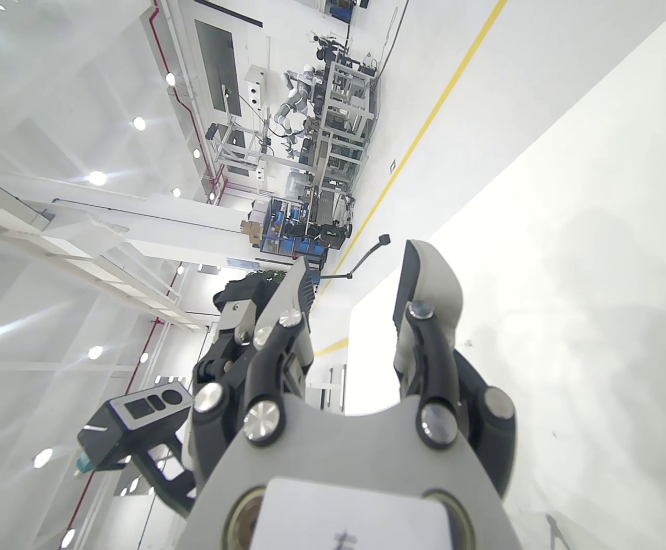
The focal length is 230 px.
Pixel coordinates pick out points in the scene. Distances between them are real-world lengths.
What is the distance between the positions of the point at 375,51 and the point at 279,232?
407.1 centimetres

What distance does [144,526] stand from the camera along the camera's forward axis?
5.325m

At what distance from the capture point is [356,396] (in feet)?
1.997

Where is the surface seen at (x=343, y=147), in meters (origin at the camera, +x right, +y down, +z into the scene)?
(-0.174, -1.889, 3.975)

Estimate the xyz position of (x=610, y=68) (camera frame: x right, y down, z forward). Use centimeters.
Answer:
(85.6, -63.0, 76.7)

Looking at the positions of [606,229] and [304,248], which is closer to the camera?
[606,229]

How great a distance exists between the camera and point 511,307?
0.786 feet

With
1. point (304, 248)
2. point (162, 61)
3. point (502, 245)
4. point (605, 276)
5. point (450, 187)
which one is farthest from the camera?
point (162, 61)

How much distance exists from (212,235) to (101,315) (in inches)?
154.78

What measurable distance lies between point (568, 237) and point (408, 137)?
2440 millimetres

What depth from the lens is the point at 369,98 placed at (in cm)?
383.8

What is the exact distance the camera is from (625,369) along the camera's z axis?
0.155 metres

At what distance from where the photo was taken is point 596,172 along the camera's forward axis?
190 millimetres

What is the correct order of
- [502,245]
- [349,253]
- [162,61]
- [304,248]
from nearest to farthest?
1. [502,245]
2. [349,253]
3. [304,248]
4. [162,61]

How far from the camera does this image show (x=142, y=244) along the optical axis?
5.466 meters

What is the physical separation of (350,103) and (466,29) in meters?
2.279

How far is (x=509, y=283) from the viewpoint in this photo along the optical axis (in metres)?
0.247

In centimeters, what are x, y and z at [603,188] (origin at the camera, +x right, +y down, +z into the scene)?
(19.8, -5.5, 18.4)

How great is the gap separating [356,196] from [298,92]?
174.3 cm

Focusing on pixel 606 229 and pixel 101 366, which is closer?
pixel 606 229

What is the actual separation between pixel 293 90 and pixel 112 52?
5.900 m

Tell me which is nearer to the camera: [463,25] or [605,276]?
[605,276]

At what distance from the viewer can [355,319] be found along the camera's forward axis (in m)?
0.751
